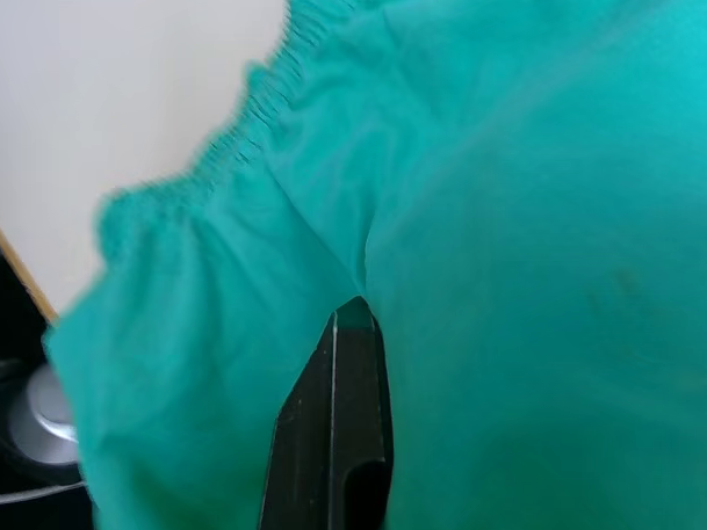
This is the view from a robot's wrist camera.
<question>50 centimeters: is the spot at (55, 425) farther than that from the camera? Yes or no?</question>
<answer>No</answer>
